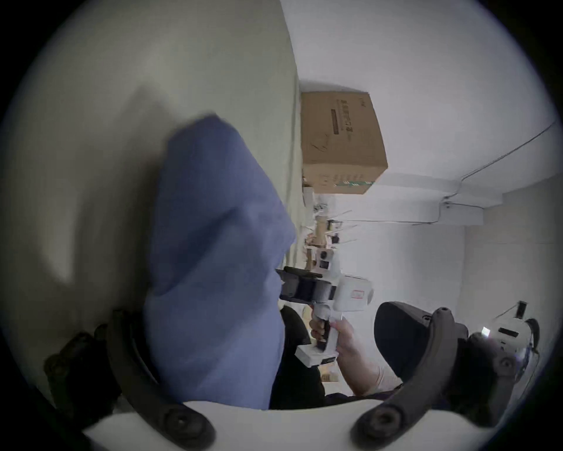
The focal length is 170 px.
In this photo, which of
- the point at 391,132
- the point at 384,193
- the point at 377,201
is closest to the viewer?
the point at 391,132

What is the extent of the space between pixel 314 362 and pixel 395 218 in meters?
3.75

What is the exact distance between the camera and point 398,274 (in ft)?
9.79

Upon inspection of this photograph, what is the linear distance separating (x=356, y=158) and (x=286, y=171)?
2.204ft

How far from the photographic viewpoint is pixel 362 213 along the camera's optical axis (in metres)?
3.21

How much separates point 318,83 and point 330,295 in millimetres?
1205

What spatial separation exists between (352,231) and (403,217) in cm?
128.4

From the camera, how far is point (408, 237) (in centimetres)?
306.9

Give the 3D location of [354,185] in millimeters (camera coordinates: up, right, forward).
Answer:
(289, 507, 1080)

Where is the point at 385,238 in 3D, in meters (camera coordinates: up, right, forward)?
(-0.258, 2.230, 3.147)

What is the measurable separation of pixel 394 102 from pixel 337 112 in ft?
1.72

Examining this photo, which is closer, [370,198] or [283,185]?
[283,185]

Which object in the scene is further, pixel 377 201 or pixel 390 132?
pixel 377 201

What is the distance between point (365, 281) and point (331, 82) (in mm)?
1175

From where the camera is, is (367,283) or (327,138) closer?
(367,283)

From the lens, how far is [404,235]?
309.2 centimetres

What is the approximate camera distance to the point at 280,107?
0.27 metres

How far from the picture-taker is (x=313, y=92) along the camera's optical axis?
2.929 feet

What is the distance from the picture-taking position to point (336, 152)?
32.52 inches

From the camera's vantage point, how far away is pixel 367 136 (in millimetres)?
802

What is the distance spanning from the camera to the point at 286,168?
32.8cm

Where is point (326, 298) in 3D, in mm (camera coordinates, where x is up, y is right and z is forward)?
(-116, 71, 245)

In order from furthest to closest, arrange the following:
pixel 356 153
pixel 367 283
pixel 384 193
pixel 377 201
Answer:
pixel 377 201
pixel 384 193
pixel 356 153
pixel 367 283
